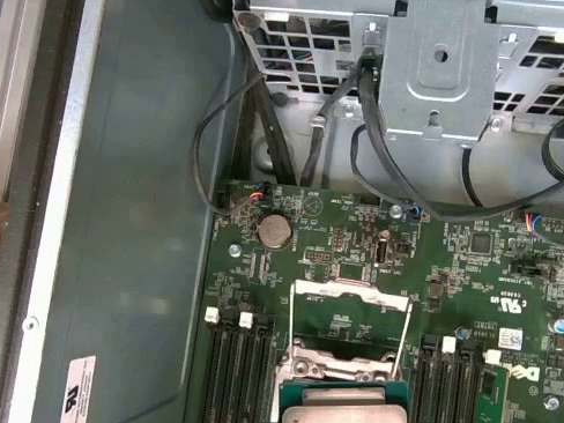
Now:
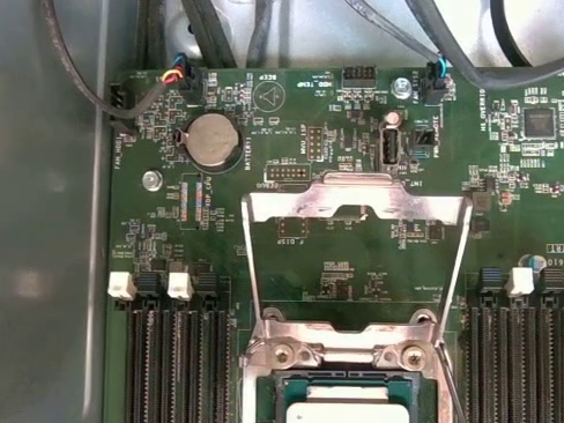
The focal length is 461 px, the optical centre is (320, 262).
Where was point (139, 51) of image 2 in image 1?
[234, 160]
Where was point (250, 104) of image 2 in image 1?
[300, 209]
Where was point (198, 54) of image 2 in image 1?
[271, 167]
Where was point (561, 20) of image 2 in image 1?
[510, 172]
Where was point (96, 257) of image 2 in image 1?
[197, 293]
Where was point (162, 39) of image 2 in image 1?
[249, 156]
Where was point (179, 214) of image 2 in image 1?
[249, 273]
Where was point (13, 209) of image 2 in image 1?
[167, 273]
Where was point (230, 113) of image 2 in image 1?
[287, 214]
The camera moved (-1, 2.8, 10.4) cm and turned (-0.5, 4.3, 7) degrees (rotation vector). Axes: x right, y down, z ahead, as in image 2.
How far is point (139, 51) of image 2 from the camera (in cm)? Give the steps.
Match in image 1: (234, 160)
Lens distortion: small
Corrected for the turn = (234, 160) rotated by (0.5, -4.3, -7) degrees = (185, 168)
Disparity in y = 168 - 51 = 117 px
Pixels from centre = 168 - 262 = -94 px
Depth = (focal length * move down - pixels from centre * move ahead) / disparity = (461 * 2.8 - (-94) * 10.4) / 117 = (1290.8 - (-977.6)) / 117 = 2268.4 / 117 = 19.4 cm
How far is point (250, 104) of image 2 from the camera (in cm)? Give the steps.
Match in image 1: (300, 209)
Lens distortion: small
Corrected for the turn = (300, 209) rotated by (0.5, -4.3, -7) degrees = (259, 210)
Disparity in y = 210 - 104 = 106 px
Pixels from centre = 210 - 262 = -52 px
Depth = (focal length * move down - pixels from centre * move ahead) / disparity = (461 * 2.8 - (-52) * 10.4) / 106 = (1290.8 - (-540.8)) / 106 = 1831.6 / 106 = 17.3 cm
